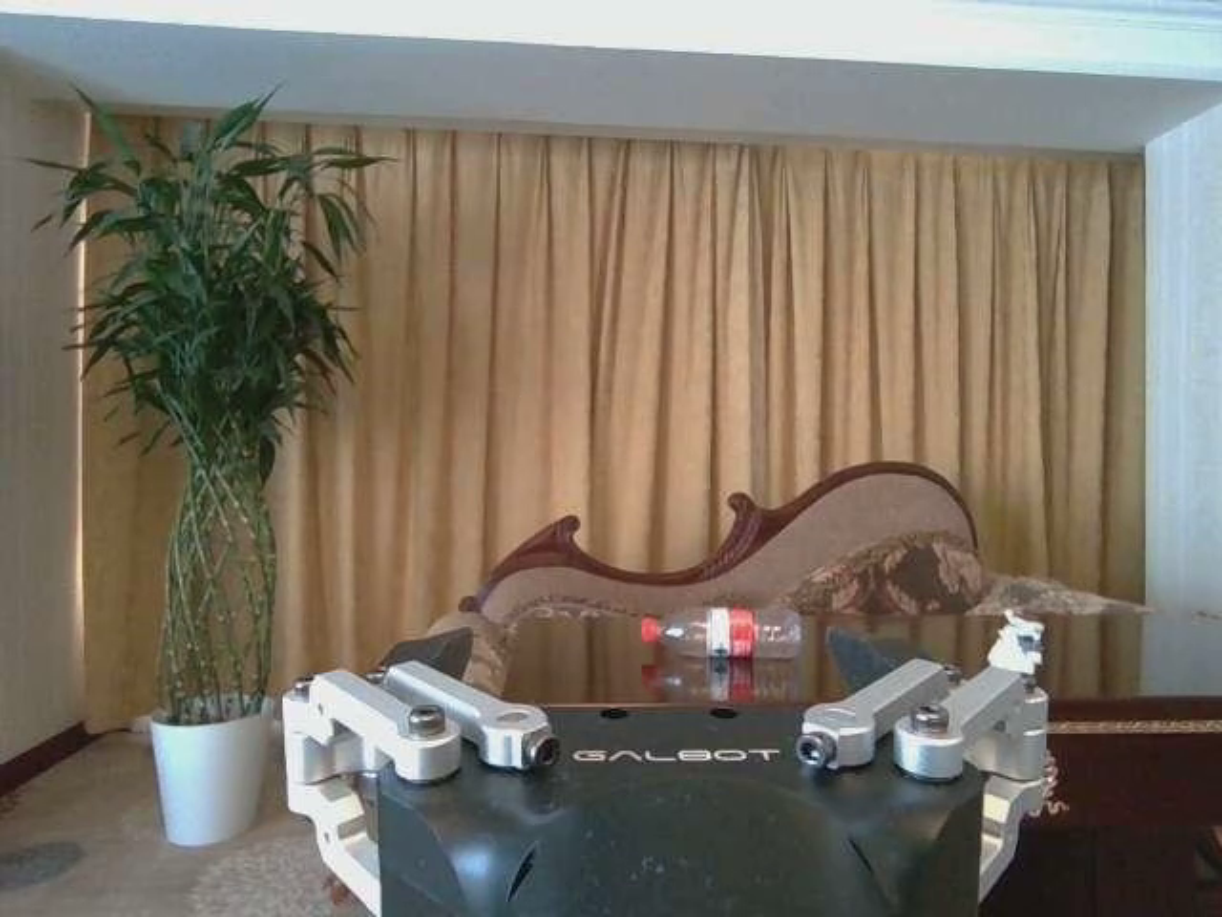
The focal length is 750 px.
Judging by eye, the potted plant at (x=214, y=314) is 2.06 m from the camera.
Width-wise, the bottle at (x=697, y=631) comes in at 0.07 m.
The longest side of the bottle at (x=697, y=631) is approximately 0.21 m.
